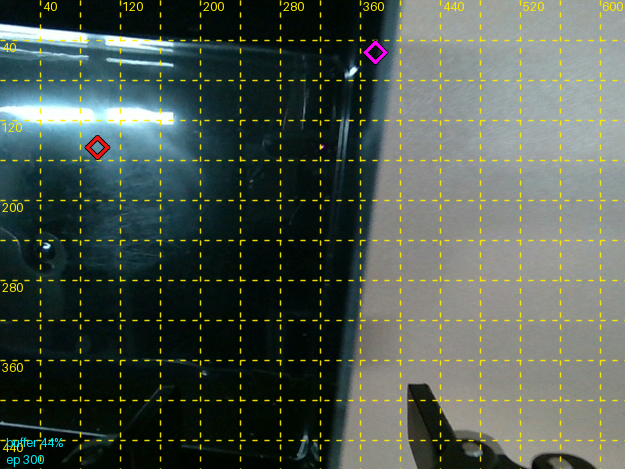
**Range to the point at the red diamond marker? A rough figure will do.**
The range from the camera to the point at the red diamond marker is 0.20m.

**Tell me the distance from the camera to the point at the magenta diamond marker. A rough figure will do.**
The range from the camera to the point at the magenta diamond marker is 0.11m.

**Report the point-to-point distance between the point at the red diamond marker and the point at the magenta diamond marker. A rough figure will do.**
The Euclidean distance from the point at the red diamond marker to the point at the magenta diamond marker measures 0.15m.

